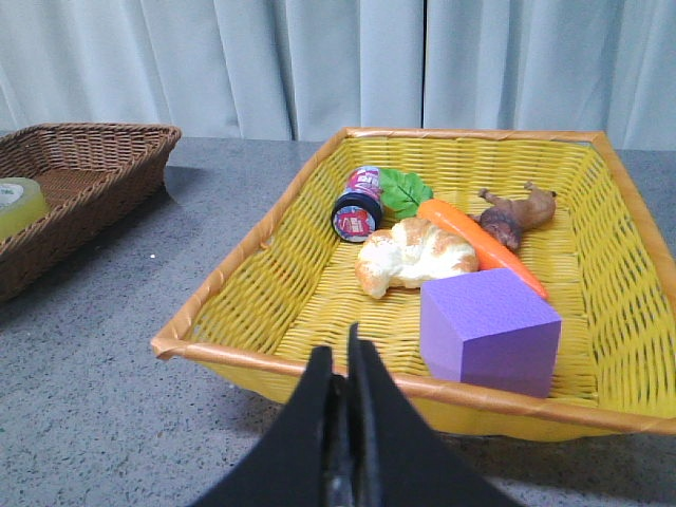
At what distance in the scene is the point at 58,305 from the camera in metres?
0.46

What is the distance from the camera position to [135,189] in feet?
1.95

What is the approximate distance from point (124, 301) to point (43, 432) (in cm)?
14.0

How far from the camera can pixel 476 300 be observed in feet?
1.02

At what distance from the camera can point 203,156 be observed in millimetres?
757

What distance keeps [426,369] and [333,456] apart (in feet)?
0.91

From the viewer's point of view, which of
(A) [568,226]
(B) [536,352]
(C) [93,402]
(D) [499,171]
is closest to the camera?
(B) [536,352]

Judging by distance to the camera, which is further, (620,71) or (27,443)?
(620,71)

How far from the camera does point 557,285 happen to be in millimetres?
427

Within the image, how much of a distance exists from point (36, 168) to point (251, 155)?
285mm

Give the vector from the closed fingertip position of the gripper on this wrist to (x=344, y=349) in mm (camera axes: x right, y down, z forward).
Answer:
(4, 45, 255)

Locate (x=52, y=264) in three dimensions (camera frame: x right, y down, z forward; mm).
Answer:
(-269, 22, 501)

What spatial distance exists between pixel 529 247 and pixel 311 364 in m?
0.42

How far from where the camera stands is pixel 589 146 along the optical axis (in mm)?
523

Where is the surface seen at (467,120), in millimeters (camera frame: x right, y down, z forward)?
(185, -168, 727)

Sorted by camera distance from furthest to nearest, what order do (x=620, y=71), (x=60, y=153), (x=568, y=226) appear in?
1. (x=60, y=153)
2. (x=620, y=71)
3. (x=568, y=226)

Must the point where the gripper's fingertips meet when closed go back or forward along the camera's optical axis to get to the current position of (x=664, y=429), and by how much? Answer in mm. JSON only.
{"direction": "forward", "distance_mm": 118}

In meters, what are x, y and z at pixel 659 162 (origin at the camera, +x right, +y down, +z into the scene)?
(0.402, -0.098, 0.649)

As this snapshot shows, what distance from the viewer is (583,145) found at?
1.733 ft

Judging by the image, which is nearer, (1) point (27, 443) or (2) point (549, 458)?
(2) point (549, 458)

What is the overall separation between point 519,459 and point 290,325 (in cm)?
17.9

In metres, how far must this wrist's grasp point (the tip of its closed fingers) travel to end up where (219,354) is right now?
0.18

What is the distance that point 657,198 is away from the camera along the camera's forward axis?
568mm

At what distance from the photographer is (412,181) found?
50.8 centimetres

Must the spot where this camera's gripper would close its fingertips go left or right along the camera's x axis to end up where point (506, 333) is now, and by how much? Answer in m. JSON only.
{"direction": "right", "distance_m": 0.091}

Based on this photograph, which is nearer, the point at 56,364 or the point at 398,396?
the point at 398,396

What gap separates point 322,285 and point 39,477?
0.24 metres
